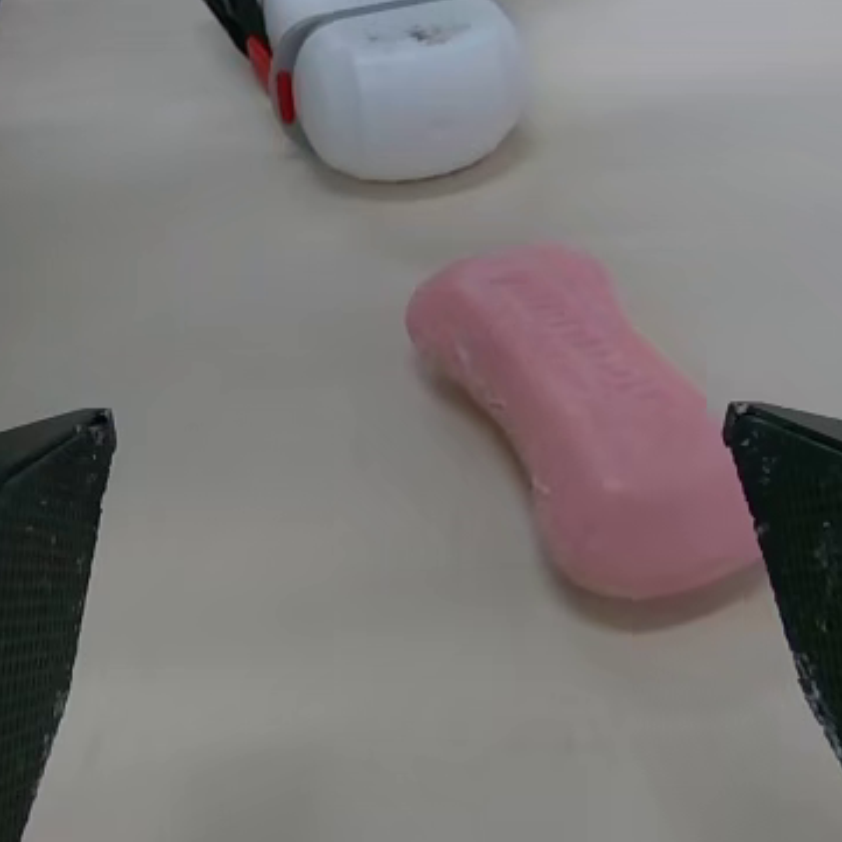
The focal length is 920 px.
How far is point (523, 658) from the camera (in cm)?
15.8
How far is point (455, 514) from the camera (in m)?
0.183
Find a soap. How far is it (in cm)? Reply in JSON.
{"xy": [642, 509], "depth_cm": 15.4}
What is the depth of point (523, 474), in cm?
18.9
